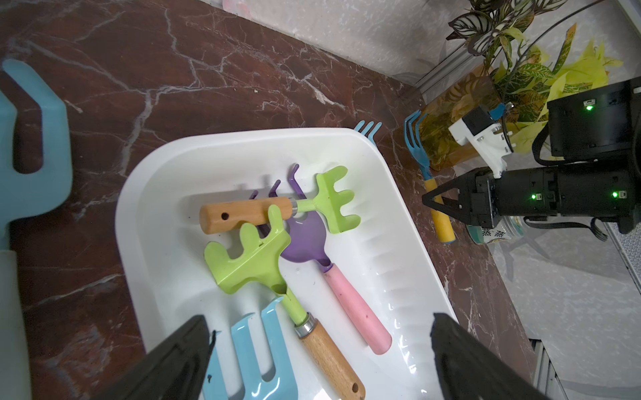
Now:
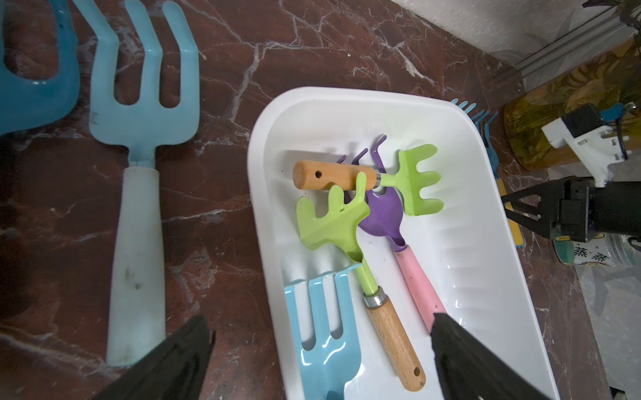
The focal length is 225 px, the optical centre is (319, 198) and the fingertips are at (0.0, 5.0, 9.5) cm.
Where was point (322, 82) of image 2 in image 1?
[228, 120]
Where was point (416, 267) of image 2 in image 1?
[344, 282]
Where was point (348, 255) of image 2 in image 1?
[272, 289]
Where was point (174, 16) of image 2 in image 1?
[21, 73]
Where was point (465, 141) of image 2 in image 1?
[370, 160]
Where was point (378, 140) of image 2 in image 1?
[291, 169]
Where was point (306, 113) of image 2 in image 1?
[197, 159]
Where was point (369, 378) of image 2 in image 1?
out of view
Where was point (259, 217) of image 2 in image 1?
[135, 286]
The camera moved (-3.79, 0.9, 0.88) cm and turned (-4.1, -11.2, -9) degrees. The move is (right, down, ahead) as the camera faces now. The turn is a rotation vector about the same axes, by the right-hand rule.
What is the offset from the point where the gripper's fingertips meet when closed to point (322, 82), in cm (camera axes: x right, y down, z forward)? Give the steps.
Match in image 1: (228, 120)
Lens distortion: small
Without the rotation = (228, 120) rotated by (4.1, 11.2, 9) degrees = (288, 96)
Disparity in x = 288 - 322 = -34 px
Pixels from centre = 288 - 319 = -31 px
Depth = (focal length * move right - pixels from centre * move ahead) / disparity = (225 * (-3.79) - (-31) * 0.88) / (-34) = (-852.75 - (-27.28)) / (-34) = -825.47 / (-34) = 24.3 cm
Right of the camera ≈ 0.3 cm
Down from the camera ≈ -11.8 cm
From the fingertips = (right, down, depth) - fingertips = (0.3, -11.8, 24.3) - (0.0, 5.0, 9.5) = (0.3, -16.8, 14.8) cm
Between the fingers? no
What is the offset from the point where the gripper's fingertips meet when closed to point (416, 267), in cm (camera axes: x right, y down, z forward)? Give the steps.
Match in image 1: (344, 282)
Lens distortion: small
Without the rotation = (344, 282) rotated by (4.1, 11.2, 9) degrees = (376, 273)
Disparity in x = 376 - 416 = -40 px
Pixels from centre = 376 - 319 = 57 px
Depth = (focal length * move right - pixels from centre * move ahead) / disparity = (225 * (-3.79) - 57 * 0.88) / (-40) = (-852.75 - 50.16) / (-40) = -902.91 / (-40) = 22.6 cm
Right of the camera ≈ 9.8 cm
Down from the camera ≈ 6.5 cm
From the fingertips = (right, down, depth) - fingertips = (9.8, 6.5, 22.6) - (0.0, 5.0, 9.5) = (9.8, 1.5, 13.1) cm
Between the fingers? no
